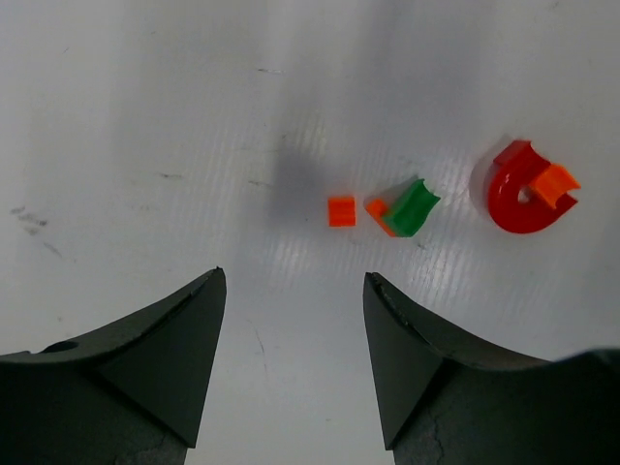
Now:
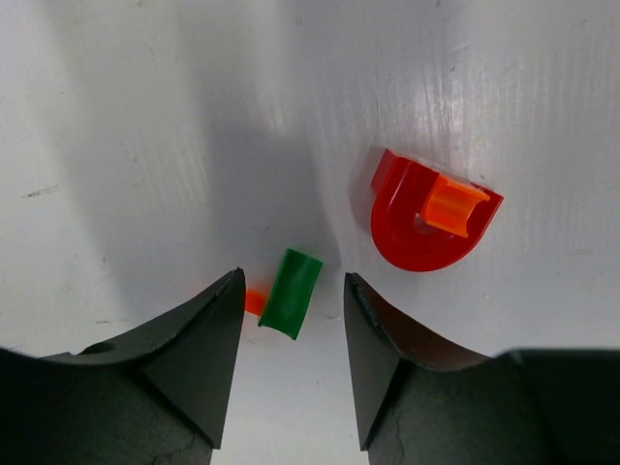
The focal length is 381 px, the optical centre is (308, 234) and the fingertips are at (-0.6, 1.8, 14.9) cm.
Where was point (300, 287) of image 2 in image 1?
[421, 207]
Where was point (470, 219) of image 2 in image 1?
[560, 197]
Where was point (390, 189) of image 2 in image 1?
[514, 164]
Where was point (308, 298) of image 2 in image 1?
[424, 216]
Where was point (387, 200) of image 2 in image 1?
[505, 174]
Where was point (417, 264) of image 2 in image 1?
[515, 228]
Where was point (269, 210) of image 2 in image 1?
[419, 147]
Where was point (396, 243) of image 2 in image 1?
[503, 210]
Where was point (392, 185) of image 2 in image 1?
[516, 162]
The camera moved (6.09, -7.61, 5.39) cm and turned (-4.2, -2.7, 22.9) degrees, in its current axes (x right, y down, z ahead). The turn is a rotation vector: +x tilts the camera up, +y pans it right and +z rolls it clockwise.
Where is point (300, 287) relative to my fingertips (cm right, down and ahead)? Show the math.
Match in image 1: (421, 207)
Lens distortion: small
Corrected for the turn = (421, 207) rotated by (4.2, 2.7, -22.9) degrees = (416, 132)
Shift in y = 132 - 287 = -155 px
Pixels from centre = 132 - 234 = -102 px
Depth = (focal length * move down - pixels from centre * move ahead) / shift = (381 * (-7.61) - (-102) * 5.39) / (-155) = (-2899.41 - (-549.78)) / (-155) = -2349.63 / (-155) = 15.2 cm
Right of the camera = (x - centre x) * depth / focal length = (300 - 308) * 15.2 / 381 = -0.3 cm
Down from the camera = (y - centre y) * depth / focal length = (287 - 234) * 15.2 / 381 = 2.1 cm
From the fingertips = (right, down, depth) - fingertips = (-0.3, 2.1, 15.2) - (-0.6, 1.8, 14.9) = (0.3, 0.3, 0.3) cm
Would closing now pinch that exact spot? yes
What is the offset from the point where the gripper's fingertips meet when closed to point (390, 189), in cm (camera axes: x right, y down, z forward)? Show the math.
Match in image 1: (514, 164)
Lens distortion: small
Corrected for the turn = (514, 164) rotated by (4.2, 2.7, -22.9) degrees = (491, 51)
Shift in y = 51 - 189 = -138 px
Pixels from centre = 51 - 234 = -183 px
Depth = (focal length * move down - pixels from centre * move ahead) / shift = (381 * (-7.61) - (-183) * 5.39) / (-138) = (-2899.41 - (-986.37)) / (-138) = -1913.04 / (-138) = 13.9 cm
Right of the camera = (x - centre x) * depth / focal length = (390 - 308) * 13.9 / 381 = 3.0 cm
Down from the camera = (y - centre y) * depth / focal length = (189 - 234) * 13.9 / 381 = -1.6 cm
From the fingertips = (right, down, depth) - fingertips = (3.0, -1.6, 13.9) - (-0.6, 1.8, 14.9) = (3.6, -3.4, -1.0) cm
Would closing now pinch that exact spot? no
